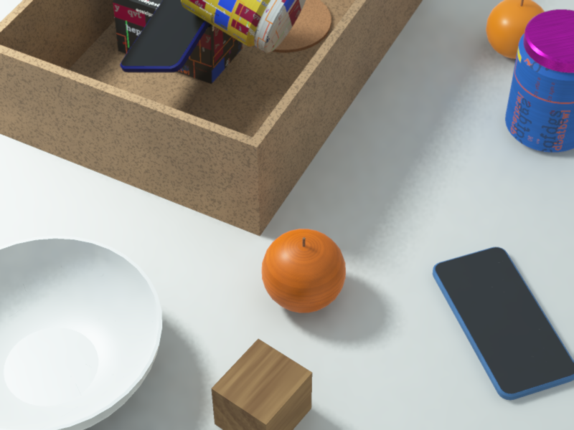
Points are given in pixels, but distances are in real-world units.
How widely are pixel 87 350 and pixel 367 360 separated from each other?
243mm

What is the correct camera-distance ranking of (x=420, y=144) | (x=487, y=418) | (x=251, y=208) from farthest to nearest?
(x=420, y=144)
(x=251, y=208)
(x=487, y=418)

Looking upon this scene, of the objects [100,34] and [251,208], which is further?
[100,34]

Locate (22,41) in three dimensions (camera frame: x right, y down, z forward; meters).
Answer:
(-0.261, -0.171, 1.181)

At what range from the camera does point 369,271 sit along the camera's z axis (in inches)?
43.34

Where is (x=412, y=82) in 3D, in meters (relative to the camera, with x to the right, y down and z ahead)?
(0.134, -0.141, 1.269)

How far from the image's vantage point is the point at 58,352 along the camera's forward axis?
1.037 m

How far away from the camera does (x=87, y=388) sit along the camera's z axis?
3.326ft

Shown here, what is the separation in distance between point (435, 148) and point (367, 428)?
334mm

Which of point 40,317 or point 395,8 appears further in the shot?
point 395,8

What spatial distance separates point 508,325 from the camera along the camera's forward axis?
1.050 m

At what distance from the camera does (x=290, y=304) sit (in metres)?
1.037

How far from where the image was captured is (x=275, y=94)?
125.3cm

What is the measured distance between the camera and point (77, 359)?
3.389 feet

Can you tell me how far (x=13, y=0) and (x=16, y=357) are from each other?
1.635 ft

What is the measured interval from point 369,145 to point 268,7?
182 millimetres

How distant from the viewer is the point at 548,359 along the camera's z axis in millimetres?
1026
